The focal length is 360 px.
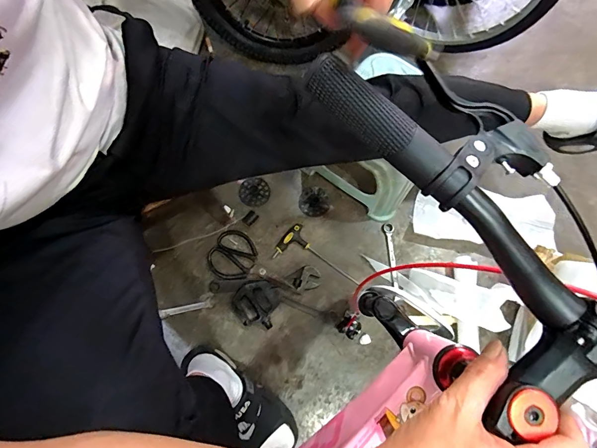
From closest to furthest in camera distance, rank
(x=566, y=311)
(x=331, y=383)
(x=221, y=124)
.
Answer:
(x=566, y=311), (x=221, y=124), (x=331, y=383)

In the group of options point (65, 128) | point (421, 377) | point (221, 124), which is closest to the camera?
point (65, 128)

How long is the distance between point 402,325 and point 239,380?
367mm

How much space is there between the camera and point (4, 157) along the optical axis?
276 mm

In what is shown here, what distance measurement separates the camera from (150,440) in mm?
249

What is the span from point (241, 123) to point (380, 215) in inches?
17.85

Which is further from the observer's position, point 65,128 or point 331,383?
point 331,383

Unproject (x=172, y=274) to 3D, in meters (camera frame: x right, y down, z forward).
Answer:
(-0.288, 0.116, 0.820)

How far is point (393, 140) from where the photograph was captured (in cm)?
24.7

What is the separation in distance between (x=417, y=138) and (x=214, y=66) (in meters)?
0.39

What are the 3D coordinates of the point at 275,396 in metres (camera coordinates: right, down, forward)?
(-0.048, 0.369, 0.765)

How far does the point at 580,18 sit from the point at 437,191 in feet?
4.41

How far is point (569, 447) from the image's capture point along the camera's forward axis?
0.22 m

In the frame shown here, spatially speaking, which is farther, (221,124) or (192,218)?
(192,218)

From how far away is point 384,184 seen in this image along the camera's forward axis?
2.470 ft

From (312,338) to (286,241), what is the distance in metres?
0.23

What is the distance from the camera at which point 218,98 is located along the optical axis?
0.53 m

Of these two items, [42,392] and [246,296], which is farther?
[246,296]

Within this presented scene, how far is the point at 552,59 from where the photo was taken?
1.09 m

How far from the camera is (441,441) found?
226mm

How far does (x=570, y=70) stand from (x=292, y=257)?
3.353 feet

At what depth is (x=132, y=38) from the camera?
462 millimetres

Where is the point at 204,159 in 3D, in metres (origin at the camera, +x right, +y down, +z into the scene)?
(-0.142, -0.097, 0.543)
